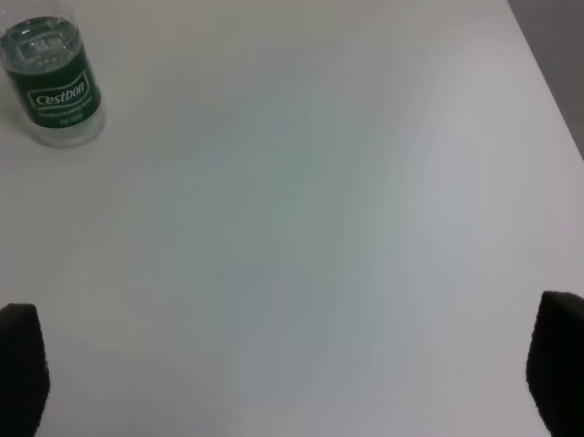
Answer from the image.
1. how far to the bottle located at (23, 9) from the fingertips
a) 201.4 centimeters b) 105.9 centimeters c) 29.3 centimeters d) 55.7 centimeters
c
